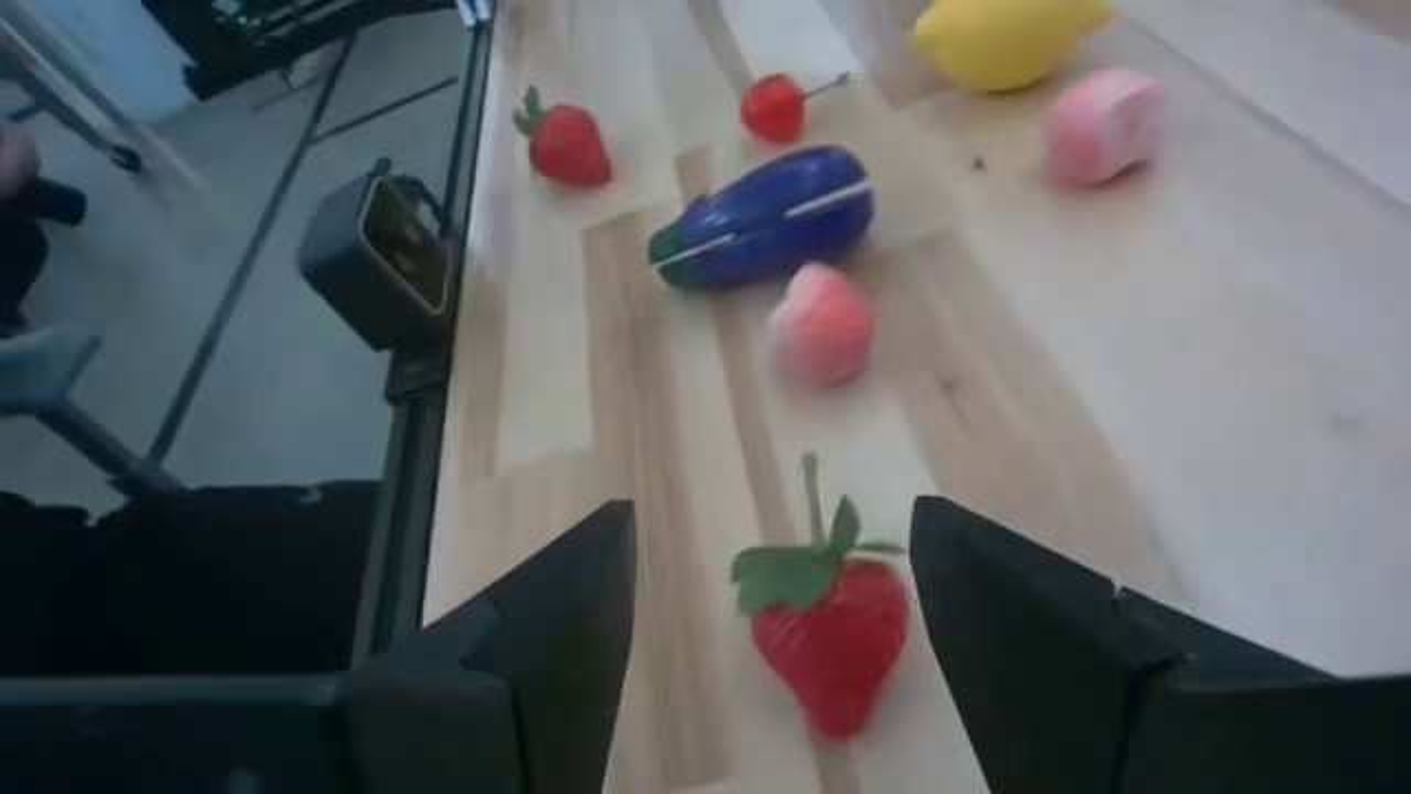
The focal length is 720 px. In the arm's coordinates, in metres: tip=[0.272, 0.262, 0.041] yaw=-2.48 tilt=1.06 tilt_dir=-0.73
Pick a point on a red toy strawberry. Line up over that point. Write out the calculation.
Red toy strawberry: at (821, 596)
Where the gripper would land: (817, 602)
Error right in the picture ≈ 0.001 m
Error up in the picture ≈ 0.001 m
Picture right, in the arm's axes = (cos(yaw), sin(yaw)) = (cos(-2.48), sin(-2.48)) = (-0.789, -0.614)
Picture up, in the arm's axes = (-sin(yaw), cos(yaw)) = (0.614, -0.789)
Move = error right × picture right + error up × picture up = 0.001 × (-0.789, -0.614) + 0.001 × (0.614, -0.789) = (0.000, -0.001) m
Target = tip + move = (0.272, 0.262) + (0.000, -0.001) = (0.272, 0.261) m
Distance to move = √(0.000² + (-0.001)²) = 0.001 m
Lined up to begin with (within 0.02 m)? 0.001 < 0.02, so yes
